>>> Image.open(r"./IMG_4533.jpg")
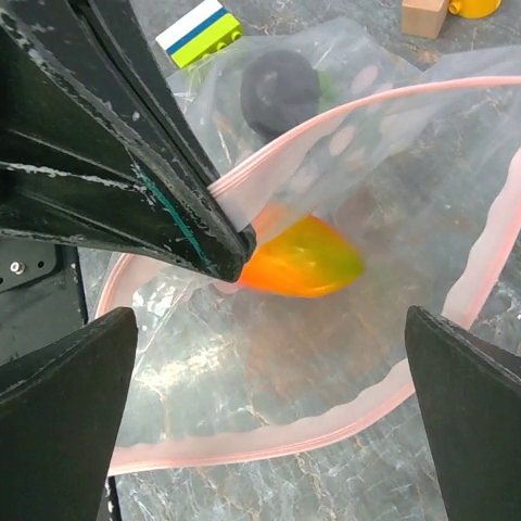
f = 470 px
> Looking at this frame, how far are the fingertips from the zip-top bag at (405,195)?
23.0 cm.
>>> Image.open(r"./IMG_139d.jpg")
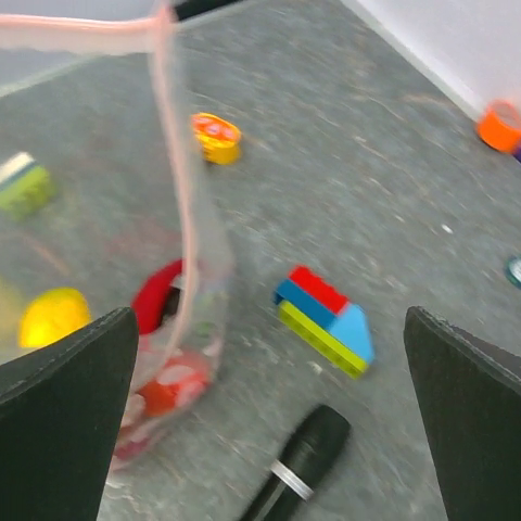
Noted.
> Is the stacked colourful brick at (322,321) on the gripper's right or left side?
Right.
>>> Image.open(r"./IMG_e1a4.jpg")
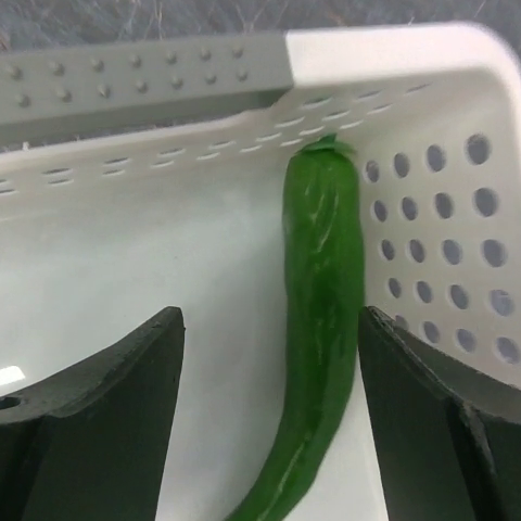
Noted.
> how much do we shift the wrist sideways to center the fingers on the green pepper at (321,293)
1.7 cm to the right.
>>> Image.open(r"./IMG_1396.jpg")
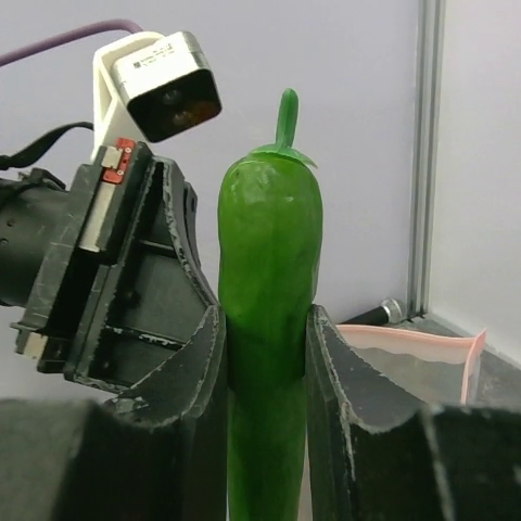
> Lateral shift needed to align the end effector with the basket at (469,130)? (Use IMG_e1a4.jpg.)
5.4 cm to the right.
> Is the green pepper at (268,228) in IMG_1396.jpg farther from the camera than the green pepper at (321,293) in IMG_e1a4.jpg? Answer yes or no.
No.
